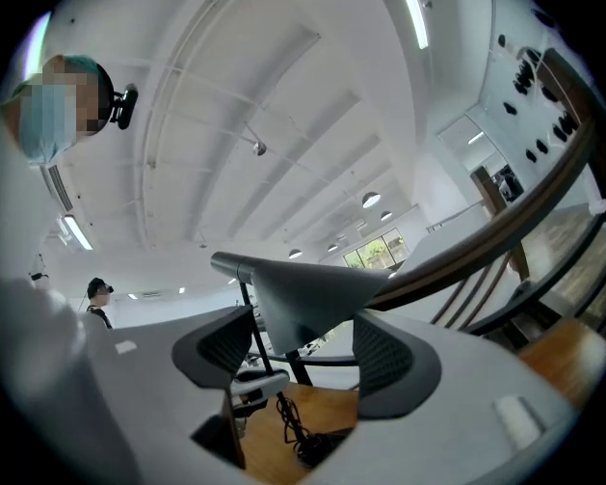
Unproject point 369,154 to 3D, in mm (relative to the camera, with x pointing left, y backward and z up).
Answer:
(-1955, -3673, 2557)

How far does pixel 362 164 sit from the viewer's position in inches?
156.28

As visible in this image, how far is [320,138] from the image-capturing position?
114.58 inches

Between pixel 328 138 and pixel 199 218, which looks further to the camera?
pixel 199 218

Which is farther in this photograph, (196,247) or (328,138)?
(196,247)

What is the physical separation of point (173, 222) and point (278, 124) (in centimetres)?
367.5

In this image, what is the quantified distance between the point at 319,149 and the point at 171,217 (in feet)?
13.85

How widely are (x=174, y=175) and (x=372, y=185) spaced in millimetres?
5865

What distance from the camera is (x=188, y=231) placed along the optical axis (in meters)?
3.85

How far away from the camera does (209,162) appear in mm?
2430

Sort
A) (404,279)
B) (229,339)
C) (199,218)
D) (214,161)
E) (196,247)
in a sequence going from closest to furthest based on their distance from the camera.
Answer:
(229,339) → (404,279) → (214,161) → (199,218) → (196,247)

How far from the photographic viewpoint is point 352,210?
6015 mm

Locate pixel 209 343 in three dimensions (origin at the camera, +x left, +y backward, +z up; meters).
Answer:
(0.051, -0.063, -0.056)

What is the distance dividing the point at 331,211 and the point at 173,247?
5734mm

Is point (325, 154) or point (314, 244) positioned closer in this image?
point (325, 154)

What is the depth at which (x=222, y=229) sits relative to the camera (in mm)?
4514

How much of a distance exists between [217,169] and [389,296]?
3.50 metres

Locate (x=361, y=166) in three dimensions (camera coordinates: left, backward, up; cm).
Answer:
(-182.7, -403.6, 235.0)

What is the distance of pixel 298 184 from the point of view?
4074mm

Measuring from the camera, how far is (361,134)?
310.9 cm

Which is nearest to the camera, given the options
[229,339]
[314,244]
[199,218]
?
[229,339]

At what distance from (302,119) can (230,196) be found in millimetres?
2503

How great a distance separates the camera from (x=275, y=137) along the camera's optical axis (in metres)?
2.59
